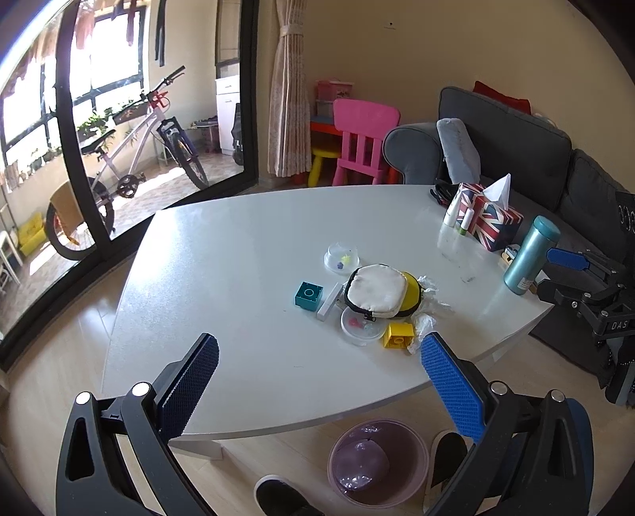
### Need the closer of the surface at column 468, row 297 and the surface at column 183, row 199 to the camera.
The surface at column 468, row 297, it seems.

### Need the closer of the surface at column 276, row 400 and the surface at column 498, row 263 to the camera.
The surface at column 276, row 400, it seems.

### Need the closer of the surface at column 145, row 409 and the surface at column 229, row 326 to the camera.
The surface at column 145, row 409, it seems.

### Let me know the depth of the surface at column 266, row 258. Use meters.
Roughly 0.424 metres from the viewpoint.

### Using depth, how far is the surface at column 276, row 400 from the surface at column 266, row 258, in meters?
approx 0.247 metres

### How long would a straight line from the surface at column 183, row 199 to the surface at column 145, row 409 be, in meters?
1.541 metres or so.

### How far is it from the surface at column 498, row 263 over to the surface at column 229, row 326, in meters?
About 0.559 metres, straight-line.

